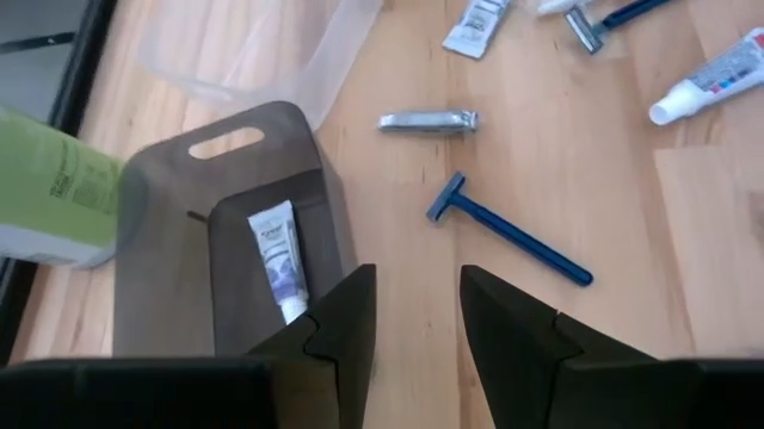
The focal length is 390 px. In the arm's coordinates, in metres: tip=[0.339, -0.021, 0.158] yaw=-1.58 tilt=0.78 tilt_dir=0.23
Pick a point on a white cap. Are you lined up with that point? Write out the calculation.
White cap: pixel (677, 106)
Where the gripper would land, going straight down: (458, 340)
Error right in the picture ≈ 0.158 m
Error up in the picture ≈ 0.142 m
Picture right, in the arm's axes = (cos(yaw), sin(yaw)) = (cos(-1.58), sin(-1.58)) = (-0.009, -1.000)
Picture up, in the arm's axes = (-sin(yaw), cos(yaw)) = (1.000, -0.009)
Move = error right · picture right + error up · picture up = 0.158 · (-0.009, -1.000) + 0.142 · (1.000, -0.009) = (0.141, -0.159) m
New position = tip + move = (0.339, -0.021) + (0.141, -0.159) = (0.480, -0.180) m
Distance to move = √(0.141² + (-0.159)²) = 0.213 m
Lined up (within 0.02 m)? 0.213 ≥ 0.02, so no
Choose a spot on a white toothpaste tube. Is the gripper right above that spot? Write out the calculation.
White toothpaste tube: pixel (731, 75)
Where the gripper would land, going straight down: (458, 340)
Error right in the picture ≈ 0.195 m
Error up in the picture ≈ 0.162 m
Picture right, in the arm's axes = (cos(yaw), sin(yaw)) = (cos(-1.58), sin(-1.58)) = (-0.009, -1.000)
Picture up, in the arm's axes = (-sin(yaw), cos(yaw)) = (1.000, -0.009)
Move = error right · picture right + error up · picture up = 0.195 · (-0.009, -1.000) + 0.162 · (1.000, -0.009) = (0.160, -0.196) m
New position = tip + move = (0.339, -0.021) + (0.160, -0.196) = (0.499, -0.217) m
Distance to move = √(0.160² + (-0.196)²) = 0.253 m
Lined up (within 0.02 m)? 0.253 ≥ 0.02, so no
